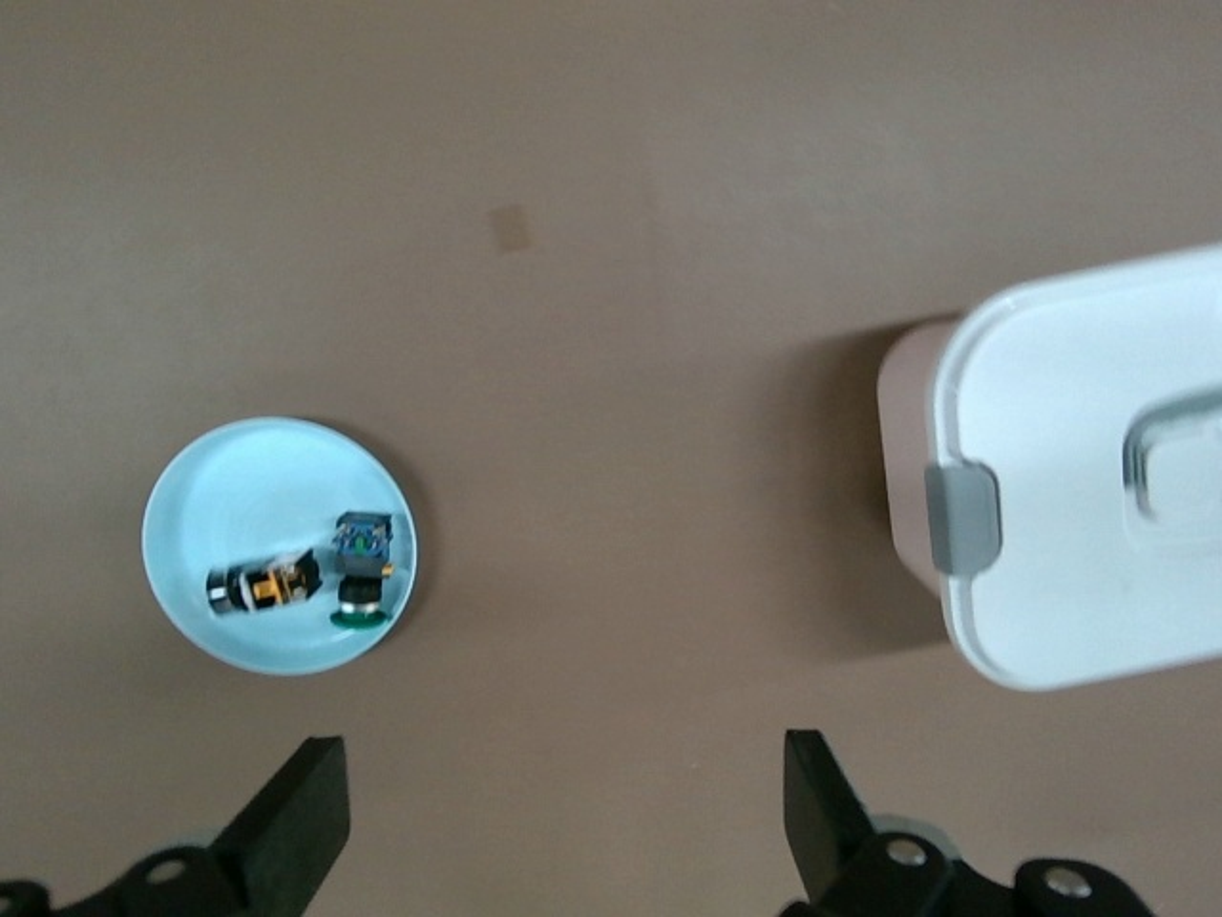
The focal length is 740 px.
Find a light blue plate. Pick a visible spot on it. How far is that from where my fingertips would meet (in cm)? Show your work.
Where the fingertips would meet: pixel (570, 746), depth ≈ 16.4 cm
Light blue plate: pixel (260, 488), depth ≈ 51.9 cm
Ahead = object depth − fingertip depth = 51.9 − 16.4 = 35.5 cm
Right of the fingertips ≈ -24.1 cm
Down from the fingertips ≈ -4.7 cm
Total distance = √(ahead² + right² + down²) = √(35.5² + (-24.1)² + (-4.7)²) = 43.2 cm
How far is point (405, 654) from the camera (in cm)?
55.4
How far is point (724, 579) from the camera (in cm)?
56.3
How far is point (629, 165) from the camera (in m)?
0.50
